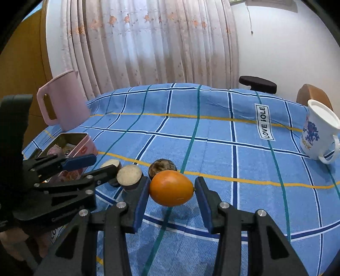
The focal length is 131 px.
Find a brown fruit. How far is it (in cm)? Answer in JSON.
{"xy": [162, 167], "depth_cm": 16.7}
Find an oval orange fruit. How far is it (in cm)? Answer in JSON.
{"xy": [171, 188], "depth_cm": 10.4}
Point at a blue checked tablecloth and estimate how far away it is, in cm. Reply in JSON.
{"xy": [233, 136], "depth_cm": 22.8}
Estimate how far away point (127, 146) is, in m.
0.24
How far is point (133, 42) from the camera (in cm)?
84.1
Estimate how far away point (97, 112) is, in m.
0.43
